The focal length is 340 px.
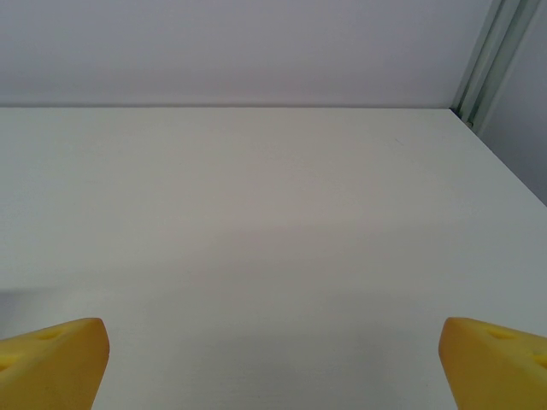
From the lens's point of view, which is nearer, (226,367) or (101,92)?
(226,367)

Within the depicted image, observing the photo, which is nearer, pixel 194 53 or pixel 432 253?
pixel 432 253

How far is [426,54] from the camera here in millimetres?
432

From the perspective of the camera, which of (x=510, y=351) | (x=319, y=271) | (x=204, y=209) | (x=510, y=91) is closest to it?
(x=510, y=351)

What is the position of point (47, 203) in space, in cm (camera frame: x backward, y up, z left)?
(-28.4, 0.1, 19.6)

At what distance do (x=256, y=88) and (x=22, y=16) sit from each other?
28.3 centimetres

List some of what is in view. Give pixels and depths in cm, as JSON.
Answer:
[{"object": "corner post", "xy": [496, 51], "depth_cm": 40.1}]

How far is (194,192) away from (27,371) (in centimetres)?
24.0

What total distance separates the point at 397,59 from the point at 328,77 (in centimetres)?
9.1

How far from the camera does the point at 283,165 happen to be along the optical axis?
33.5 centimetres

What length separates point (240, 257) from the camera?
24.7cm

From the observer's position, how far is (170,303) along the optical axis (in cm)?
21.6

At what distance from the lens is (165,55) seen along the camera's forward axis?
1.384ft

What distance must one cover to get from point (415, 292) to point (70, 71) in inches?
18.72

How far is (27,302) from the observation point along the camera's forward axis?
21.3cm

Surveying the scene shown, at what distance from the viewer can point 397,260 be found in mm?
251

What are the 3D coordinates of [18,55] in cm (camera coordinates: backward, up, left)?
(-41.3, 18.5, 32.0)

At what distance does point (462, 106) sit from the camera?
455mm
